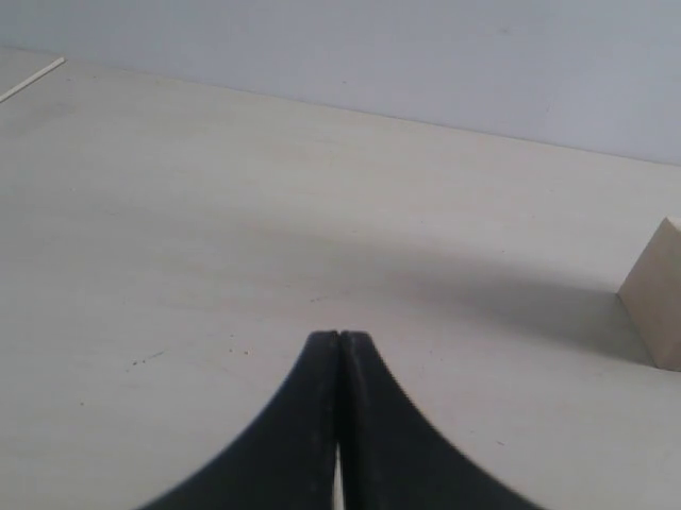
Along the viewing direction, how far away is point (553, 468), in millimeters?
298 millimeters
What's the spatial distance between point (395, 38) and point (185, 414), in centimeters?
48.3 centimeters
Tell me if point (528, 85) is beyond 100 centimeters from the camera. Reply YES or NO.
NO
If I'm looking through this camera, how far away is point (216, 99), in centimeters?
63.4 centimeters
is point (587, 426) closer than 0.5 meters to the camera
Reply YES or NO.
YES
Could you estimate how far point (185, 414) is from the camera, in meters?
0.294 meters
